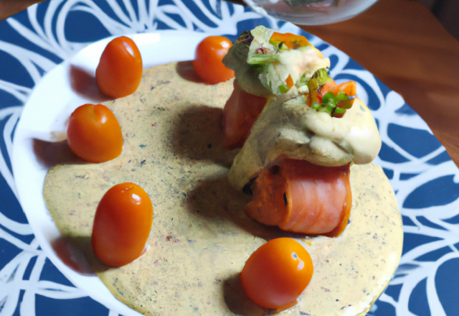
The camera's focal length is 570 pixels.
As the crow flies, the surface at (220, 227) to the smoked salmon slice near (302, 197) is 3.9 centimetres.
Seen from the camera, the smoked salmon slice near (302, 197) lies at a depth of 23.9 centimetres.
Along the camera's viewing axis, the orange cherry tomato near (122, 224) is 21.5 centimetres out.
In terms of distance to the camera, between the surface at (220, 227) and the surface at (26, 18) the larger belongs to the surface at (26, 18).
Checking the surface at (77, 253) against the surface at (163, 44), the one with less depth is the surface at (77, 253).
